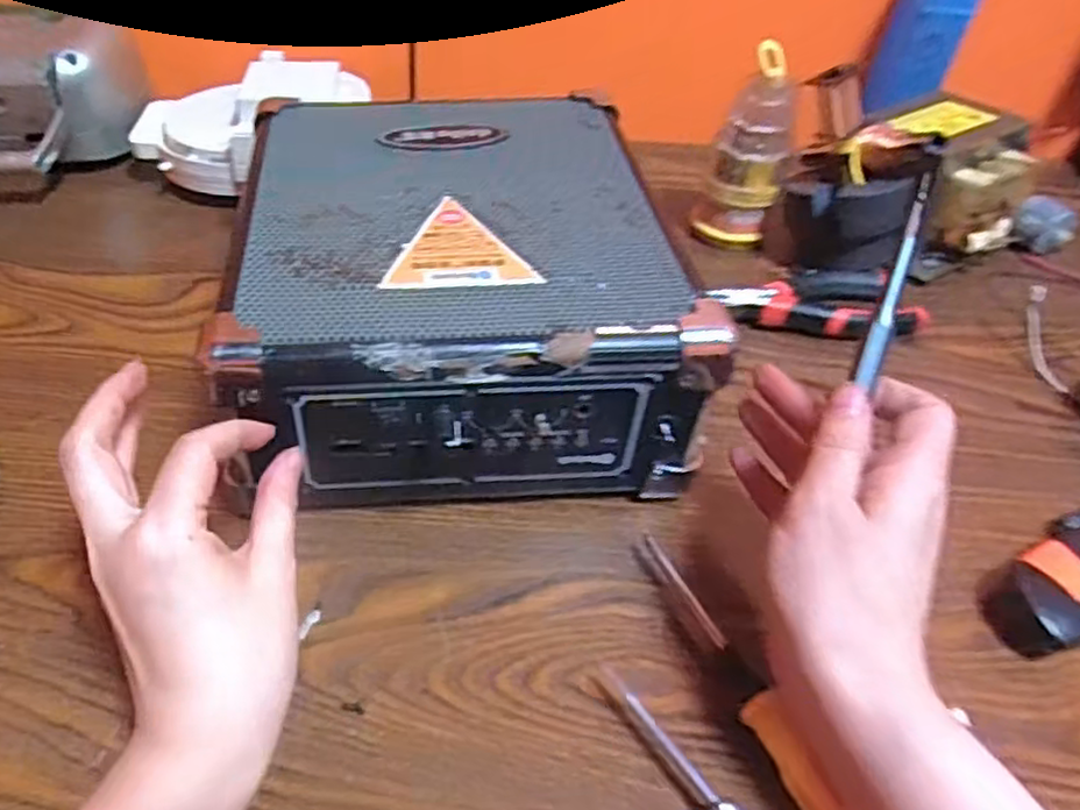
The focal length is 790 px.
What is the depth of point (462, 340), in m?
0.357
